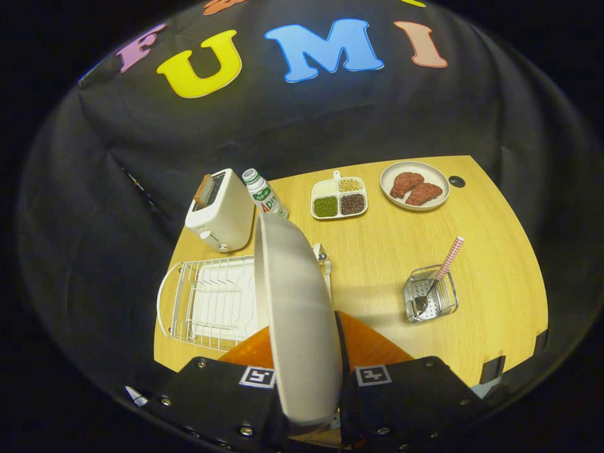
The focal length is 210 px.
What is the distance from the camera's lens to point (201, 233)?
1.558ft

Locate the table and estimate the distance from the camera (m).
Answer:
[476,302], 0.285 m

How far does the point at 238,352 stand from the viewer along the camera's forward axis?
0.082 m

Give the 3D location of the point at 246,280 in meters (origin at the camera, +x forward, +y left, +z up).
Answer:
(0.502, 0.146, -0.157)

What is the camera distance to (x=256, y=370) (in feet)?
0.205

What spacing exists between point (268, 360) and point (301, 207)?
0.556 meters

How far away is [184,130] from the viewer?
598 mm

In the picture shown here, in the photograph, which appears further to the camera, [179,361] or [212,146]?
[212,146]

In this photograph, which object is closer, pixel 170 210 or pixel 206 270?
pixel 206 270

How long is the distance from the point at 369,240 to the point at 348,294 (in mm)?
156

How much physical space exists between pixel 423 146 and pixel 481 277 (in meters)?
0.666

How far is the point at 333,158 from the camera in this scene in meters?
0.788

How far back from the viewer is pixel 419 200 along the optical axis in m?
0.472

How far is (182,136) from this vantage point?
614 mm

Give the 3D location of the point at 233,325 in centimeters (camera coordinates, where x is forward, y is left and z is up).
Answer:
(43.3, 17.6, -27.5)

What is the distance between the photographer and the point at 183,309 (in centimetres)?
50.2

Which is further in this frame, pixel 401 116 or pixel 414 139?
pixel 414 139

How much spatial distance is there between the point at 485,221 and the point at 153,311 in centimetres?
131.3
